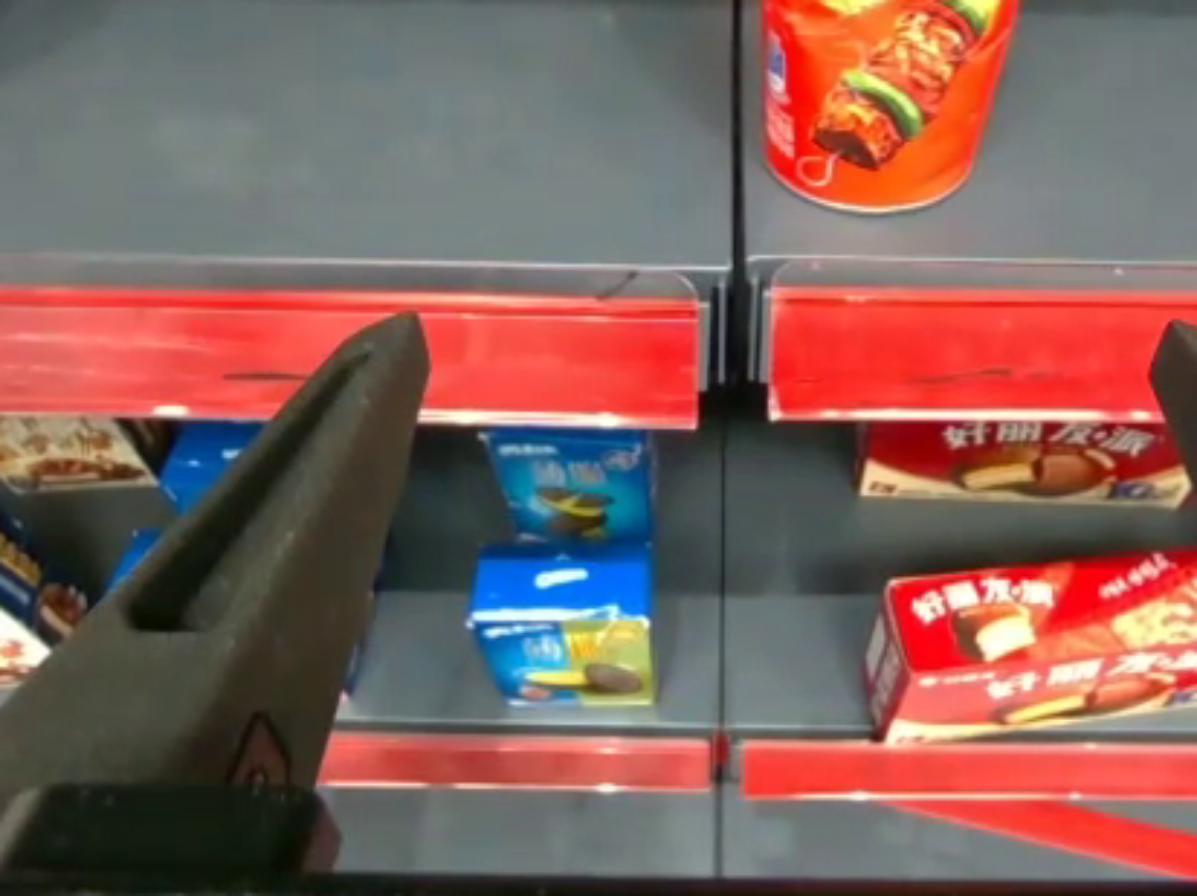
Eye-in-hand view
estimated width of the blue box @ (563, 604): 0.094 meters
